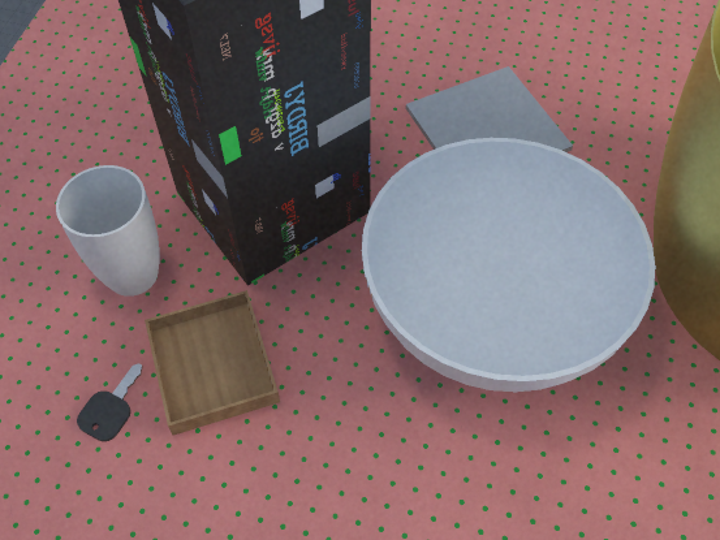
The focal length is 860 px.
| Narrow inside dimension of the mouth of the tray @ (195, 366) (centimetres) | 6.0cm |
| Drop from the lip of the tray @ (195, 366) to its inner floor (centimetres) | 1.3cm |
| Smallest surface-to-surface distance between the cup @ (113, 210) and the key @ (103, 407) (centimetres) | 4.7cm |
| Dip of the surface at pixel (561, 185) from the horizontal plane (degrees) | 72° |
